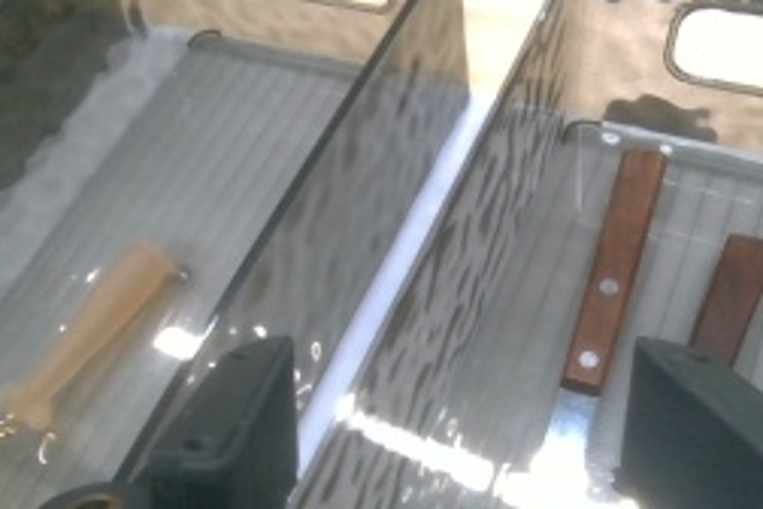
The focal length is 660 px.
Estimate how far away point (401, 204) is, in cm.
25.1
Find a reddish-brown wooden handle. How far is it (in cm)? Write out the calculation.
Position in the image: (749, 256)
Endpoints: (710, 288), (755, 306)
Apparent span = √((755 − 710)² + (306 − 288)²) = 48 px
Physical span ≈ 1.5 cm
Depth = focal length × physical span ÷ apparent span = 660 × 1.5 ÷ 48 = 20.6 cm
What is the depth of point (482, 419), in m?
0.22
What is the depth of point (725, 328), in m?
0.21
